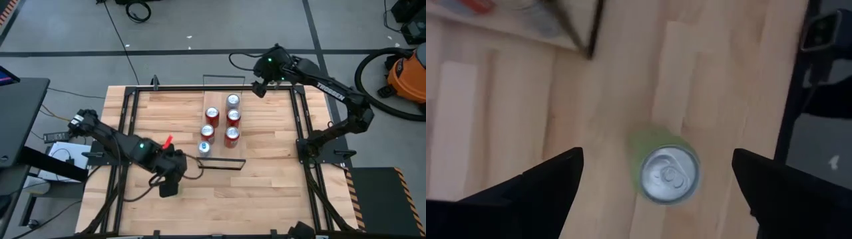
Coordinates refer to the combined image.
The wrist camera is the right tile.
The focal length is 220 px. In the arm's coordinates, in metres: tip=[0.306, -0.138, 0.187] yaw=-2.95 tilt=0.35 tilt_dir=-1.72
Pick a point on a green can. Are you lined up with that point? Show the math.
Green can: pixel (669, 173)
Where the gripper would land: (631, 132)
Gap right in the image ≈ 0.022 m
Gap up in the image ≈ -0.026 m
Image right, in the arm's axes = (cos(yaw), sin(yaw)) = (cos(-2.95), sin(-2.95)) = (-0.982, -0.190)
Image up, in the arm's axes = (-sin(yaw), cos(yaw)) = (0.190, -0.982)
Move = gap right × image right + gap up × image up = 0.022 × (-0.982, -0.190) + (-0.026) × (0.190, -0.982) = (-0.027, 0.021) m
Target = tip + move = (0.306, -0.138) + (-0.027, 0.021) = (0.279, -0.117) m
Distance to move = √((-0.027)² + 0.021²) = 0.034 m
Lined up (within 0.02 m)? 0.034 ≥ 0.02, so no
